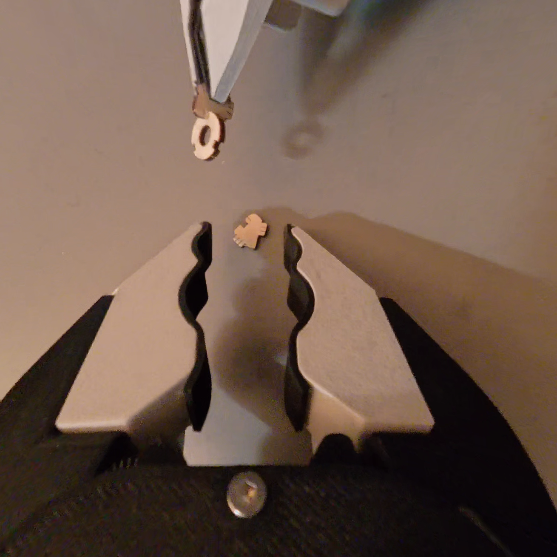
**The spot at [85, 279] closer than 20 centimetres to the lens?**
yes

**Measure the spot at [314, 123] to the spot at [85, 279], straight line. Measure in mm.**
about 143 millimetres

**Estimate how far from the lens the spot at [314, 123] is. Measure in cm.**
about 17.3 centimetres

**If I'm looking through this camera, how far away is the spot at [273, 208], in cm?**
about 16.6 centimetres

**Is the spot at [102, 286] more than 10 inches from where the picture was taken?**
no

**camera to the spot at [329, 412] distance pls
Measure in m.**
about 0.071 metres

